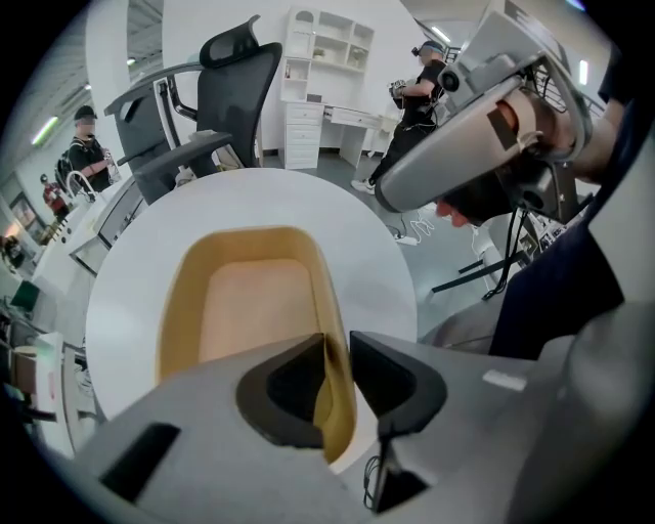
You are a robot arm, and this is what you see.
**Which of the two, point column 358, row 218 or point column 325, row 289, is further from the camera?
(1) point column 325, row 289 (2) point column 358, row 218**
(2) point column 358, row 218

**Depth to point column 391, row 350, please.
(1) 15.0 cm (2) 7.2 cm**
(2) 7.2 cm

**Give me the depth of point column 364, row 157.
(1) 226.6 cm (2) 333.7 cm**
(1) 226.6 cm

